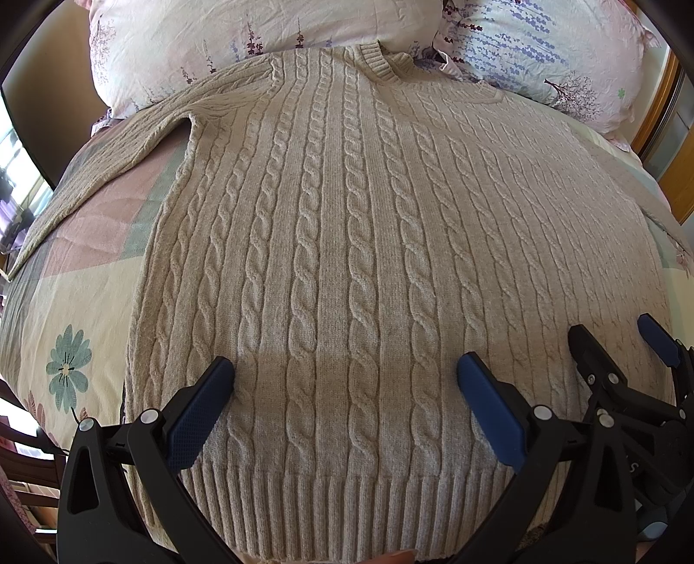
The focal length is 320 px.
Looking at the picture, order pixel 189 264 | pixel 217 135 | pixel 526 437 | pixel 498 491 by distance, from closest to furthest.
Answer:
pixel 526 437 → pixel 498 491 → pixel 189 264 → pixel 217 135

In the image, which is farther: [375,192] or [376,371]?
[375,192]

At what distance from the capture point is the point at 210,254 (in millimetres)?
131

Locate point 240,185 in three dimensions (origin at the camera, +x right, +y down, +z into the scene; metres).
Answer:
(-0.061, -0.069, 0.153)

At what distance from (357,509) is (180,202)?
6.77 inches

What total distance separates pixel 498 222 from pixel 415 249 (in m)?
0.058

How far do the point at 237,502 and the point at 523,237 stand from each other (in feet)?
0.603

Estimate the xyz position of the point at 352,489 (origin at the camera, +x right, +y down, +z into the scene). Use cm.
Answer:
(0.1, 6.4, 9.4)

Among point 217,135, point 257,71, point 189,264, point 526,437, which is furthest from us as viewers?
point 257,71

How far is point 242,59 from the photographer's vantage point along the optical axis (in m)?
0.275

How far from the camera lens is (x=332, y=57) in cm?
26.9

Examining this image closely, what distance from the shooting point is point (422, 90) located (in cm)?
25.2

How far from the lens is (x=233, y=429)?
0.100 metres

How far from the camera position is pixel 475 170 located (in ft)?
0.567

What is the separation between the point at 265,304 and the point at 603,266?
195 millimetres

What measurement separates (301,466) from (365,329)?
0.057 metres

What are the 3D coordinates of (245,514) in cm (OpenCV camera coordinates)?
(-3.8, 7.6, 8.9)

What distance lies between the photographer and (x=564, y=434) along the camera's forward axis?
0.202ft

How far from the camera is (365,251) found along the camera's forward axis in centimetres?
13.3

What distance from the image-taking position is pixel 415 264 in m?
0.130

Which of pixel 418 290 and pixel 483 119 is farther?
pixel 483 119

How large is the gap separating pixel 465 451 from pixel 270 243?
0.121 meters

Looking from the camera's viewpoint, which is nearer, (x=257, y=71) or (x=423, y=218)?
(x=423, y=218)
